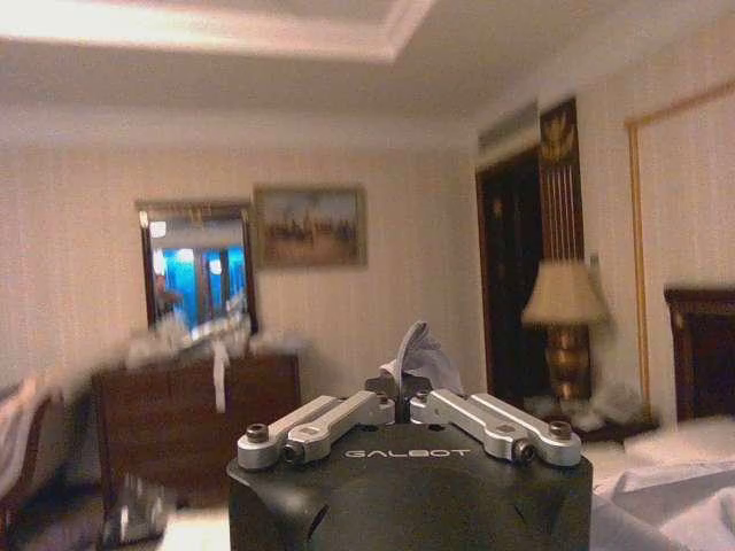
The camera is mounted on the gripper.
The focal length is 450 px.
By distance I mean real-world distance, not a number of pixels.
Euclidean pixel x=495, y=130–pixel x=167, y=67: 226 centimeters
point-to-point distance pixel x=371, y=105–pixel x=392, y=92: 24 centimeters
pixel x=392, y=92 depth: 302 centimeters
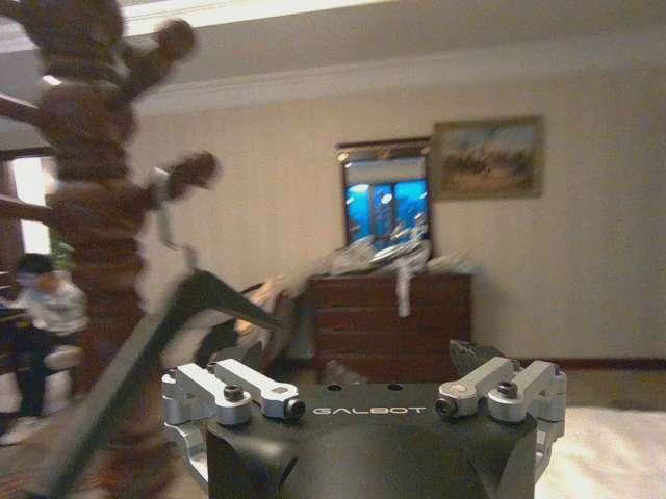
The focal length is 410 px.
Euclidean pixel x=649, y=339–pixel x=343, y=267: 246 centimeters
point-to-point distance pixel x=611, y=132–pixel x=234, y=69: 293 centimeters
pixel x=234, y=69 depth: 322 centimeters
